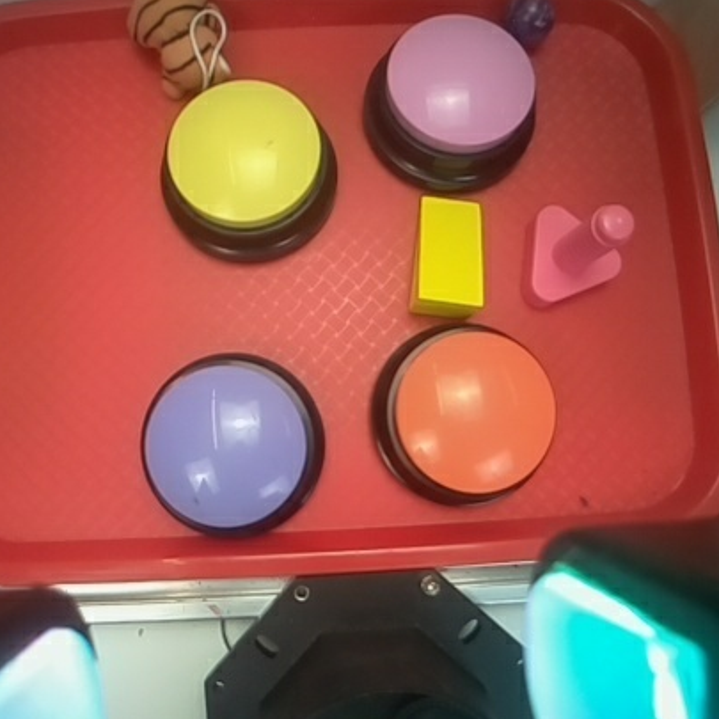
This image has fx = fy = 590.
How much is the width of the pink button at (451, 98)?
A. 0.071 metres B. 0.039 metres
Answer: A. 0.071 metres
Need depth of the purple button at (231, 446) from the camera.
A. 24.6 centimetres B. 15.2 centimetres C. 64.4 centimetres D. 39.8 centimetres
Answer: A. 24.6 centimetres
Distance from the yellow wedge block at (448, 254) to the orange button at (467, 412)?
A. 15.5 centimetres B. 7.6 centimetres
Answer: B. 7.6 centimetres
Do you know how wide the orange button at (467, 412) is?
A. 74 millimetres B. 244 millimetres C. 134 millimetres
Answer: A. 74 millimetres
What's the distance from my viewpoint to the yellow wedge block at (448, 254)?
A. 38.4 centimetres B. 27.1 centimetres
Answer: B. 27.1 centimetres
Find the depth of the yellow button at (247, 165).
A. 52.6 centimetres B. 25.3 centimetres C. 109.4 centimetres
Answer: B. 25.3 centimetres
